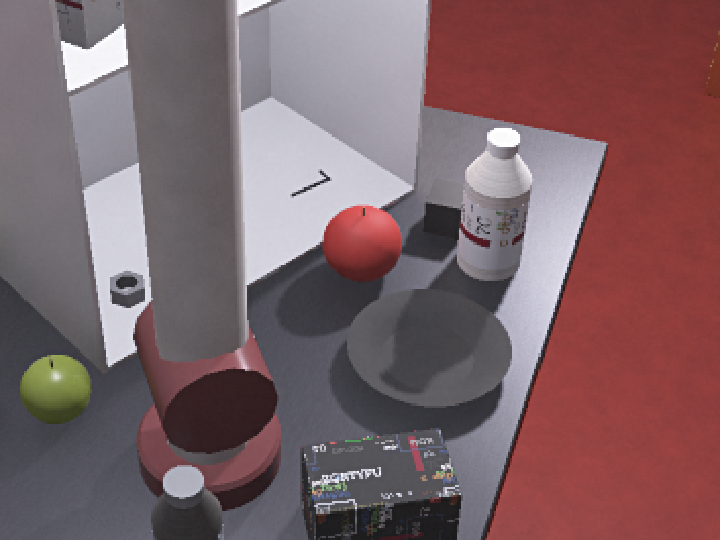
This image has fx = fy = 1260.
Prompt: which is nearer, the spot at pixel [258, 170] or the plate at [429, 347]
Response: The plate at [429, 347]

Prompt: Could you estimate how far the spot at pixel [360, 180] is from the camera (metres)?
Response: Approximately 1.39 m

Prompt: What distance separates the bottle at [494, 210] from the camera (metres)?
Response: Approximately 1.22 m

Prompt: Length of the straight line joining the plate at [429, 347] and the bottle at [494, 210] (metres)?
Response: Approximately 0.15 m

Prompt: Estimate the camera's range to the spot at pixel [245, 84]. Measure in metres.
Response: Approximately 1.46 m

